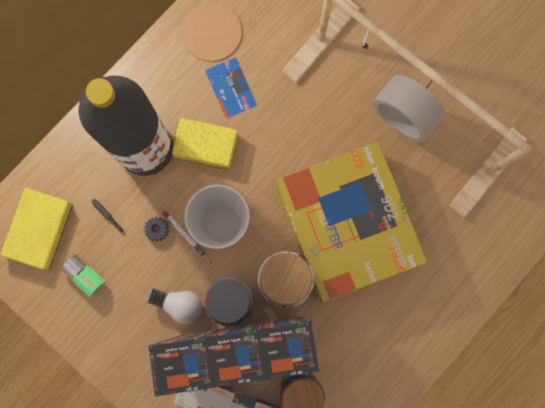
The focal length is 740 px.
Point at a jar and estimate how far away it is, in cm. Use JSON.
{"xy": [285, 280], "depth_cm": 100.0}
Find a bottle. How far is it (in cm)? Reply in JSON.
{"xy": [125, 124], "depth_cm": 89.7}
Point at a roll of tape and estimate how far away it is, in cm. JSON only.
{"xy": [410, 106], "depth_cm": 103.3}
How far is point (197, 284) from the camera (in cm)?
112.5
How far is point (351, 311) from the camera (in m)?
1.120
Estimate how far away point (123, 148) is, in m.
0.947
